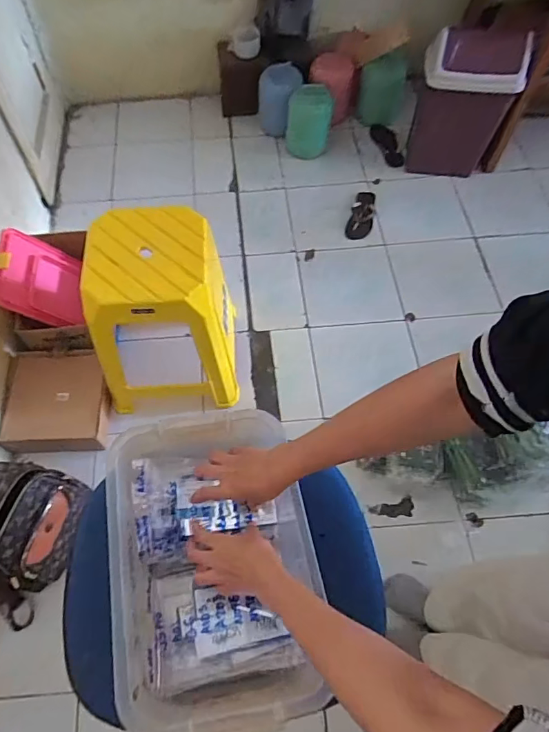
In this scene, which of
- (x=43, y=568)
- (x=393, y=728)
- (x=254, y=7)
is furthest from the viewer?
(x=254, y=7)

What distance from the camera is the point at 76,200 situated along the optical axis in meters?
1.633

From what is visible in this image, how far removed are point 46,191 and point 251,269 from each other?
72.4cm

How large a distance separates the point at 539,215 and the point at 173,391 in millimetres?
1413

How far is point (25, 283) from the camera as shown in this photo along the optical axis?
119.8 centimetres

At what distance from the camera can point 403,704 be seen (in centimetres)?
30.4

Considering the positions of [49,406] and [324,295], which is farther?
[324,295]

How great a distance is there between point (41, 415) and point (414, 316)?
1.104 m

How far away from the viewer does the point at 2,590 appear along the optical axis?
3.309 ft

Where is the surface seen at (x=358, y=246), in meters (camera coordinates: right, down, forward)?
(0.278, -0.403, 1.624)

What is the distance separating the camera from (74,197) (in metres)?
1.628

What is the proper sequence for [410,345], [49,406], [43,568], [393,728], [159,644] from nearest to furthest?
1. [393,728]
2. [159,644]
3. [43,568]
4. [49,406]
5. [410,345]

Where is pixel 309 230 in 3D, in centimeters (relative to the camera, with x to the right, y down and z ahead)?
(11.7, -47.0, 166.1)

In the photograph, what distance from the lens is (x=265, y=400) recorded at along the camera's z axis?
4.326 feet

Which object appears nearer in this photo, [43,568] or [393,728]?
[393,728]

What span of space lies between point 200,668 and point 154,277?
0.693m

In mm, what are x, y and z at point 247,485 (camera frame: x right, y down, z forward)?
(-32, 138, 536)

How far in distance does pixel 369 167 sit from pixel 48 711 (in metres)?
1.906

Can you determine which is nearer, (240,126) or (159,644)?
(159,644)

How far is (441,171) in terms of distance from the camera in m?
1.834

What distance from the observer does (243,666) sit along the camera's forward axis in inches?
20.97

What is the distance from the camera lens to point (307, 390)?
1344 mm

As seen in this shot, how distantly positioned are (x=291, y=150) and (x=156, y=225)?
0.983m
